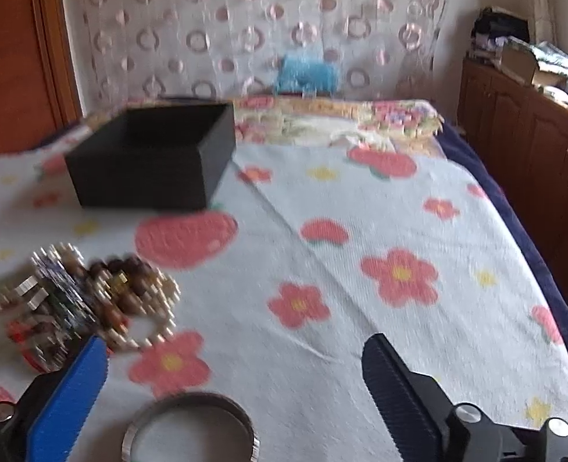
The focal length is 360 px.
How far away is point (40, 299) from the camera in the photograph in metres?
0.174

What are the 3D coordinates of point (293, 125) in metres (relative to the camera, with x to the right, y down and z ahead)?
(0.039, -0.372, 1.233)

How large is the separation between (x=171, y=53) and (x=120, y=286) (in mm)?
2142

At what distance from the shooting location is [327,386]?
16.5 centimetres

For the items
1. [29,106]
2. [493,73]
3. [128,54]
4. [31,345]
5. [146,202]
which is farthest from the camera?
[128,54]

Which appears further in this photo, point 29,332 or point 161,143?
point 161,143

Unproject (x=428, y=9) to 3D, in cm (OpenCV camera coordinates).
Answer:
(88.2, -126.9, 166.8)

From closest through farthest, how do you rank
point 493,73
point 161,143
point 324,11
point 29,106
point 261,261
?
point 261,261 → point 161,143 → point 29,106 → point 493,73 → point 324,11

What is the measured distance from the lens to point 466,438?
60 mm

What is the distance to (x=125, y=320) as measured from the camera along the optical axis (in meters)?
0.184

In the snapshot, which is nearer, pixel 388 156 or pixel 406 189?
pixel 406 189

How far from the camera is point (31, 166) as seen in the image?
0.382m

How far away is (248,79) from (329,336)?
6.873 feet

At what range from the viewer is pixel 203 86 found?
205.5 centimetres

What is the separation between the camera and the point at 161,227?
0.883ft

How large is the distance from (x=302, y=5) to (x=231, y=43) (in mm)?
481

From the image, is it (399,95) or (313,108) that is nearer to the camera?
(313,108)

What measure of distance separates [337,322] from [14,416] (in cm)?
17.0

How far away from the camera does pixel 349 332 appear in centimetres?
19.3

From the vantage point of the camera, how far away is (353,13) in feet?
5.791

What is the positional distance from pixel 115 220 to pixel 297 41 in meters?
1.985

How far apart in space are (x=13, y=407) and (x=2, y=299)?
0.634 feet

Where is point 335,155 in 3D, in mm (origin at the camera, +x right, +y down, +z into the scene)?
(56, -80, 377)
